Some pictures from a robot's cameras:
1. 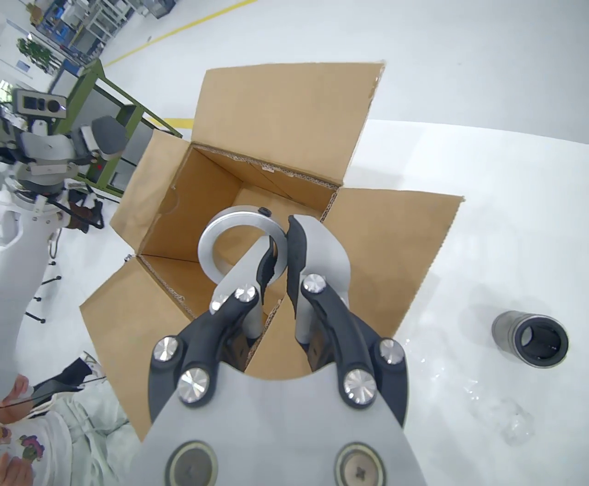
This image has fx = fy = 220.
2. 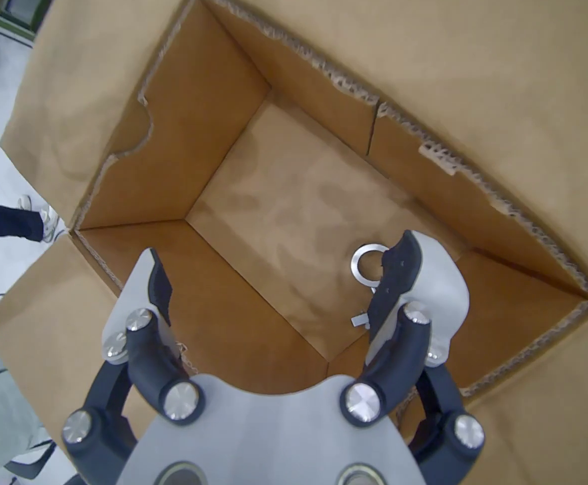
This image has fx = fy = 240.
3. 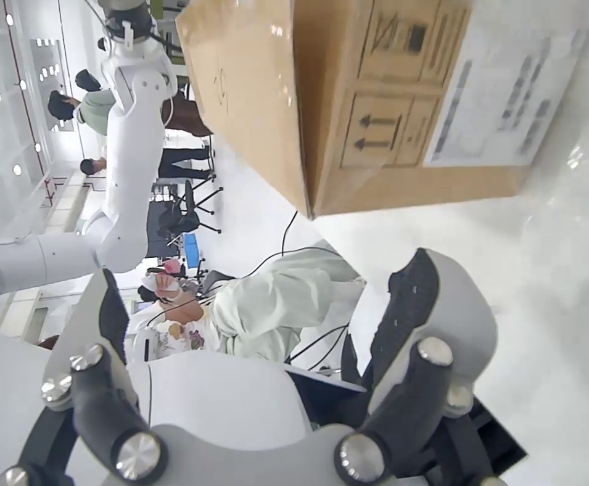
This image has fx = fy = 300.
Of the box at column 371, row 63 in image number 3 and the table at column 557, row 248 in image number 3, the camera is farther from the table.
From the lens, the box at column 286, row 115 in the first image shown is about 26.0 cm away.
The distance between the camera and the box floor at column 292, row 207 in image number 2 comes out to 30.0 cm.
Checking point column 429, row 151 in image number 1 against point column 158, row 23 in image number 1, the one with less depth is point column 429, row 151 in image number 1.
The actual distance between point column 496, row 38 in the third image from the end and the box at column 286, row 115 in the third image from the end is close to 145.7 cm.
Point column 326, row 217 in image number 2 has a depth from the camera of 29.1 cm.
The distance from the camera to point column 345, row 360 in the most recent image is 87.4 cm.
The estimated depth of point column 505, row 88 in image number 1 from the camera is 83.8 cm.
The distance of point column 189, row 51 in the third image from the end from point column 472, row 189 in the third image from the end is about 318.9 cm.
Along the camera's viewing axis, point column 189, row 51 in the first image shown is 235.4 cm out.
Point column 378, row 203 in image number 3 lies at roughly 16.8 cm from the camera.
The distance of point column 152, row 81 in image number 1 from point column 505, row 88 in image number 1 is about 336.4 cm.
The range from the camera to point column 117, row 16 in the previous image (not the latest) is 14.7 cm.
